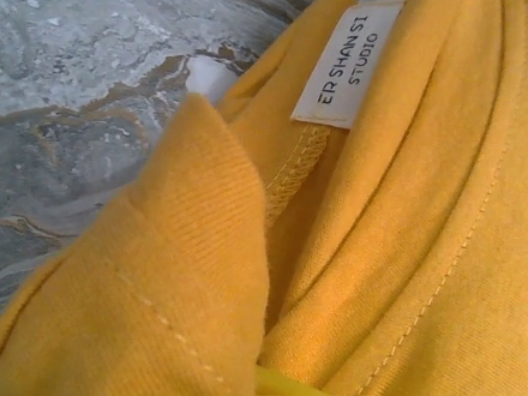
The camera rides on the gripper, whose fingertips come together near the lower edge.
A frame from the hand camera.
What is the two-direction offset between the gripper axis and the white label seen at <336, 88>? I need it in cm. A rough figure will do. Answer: right 3 and up 5
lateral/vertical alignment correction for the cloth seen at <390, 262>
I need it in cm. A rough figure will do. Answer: right 4 and up 2
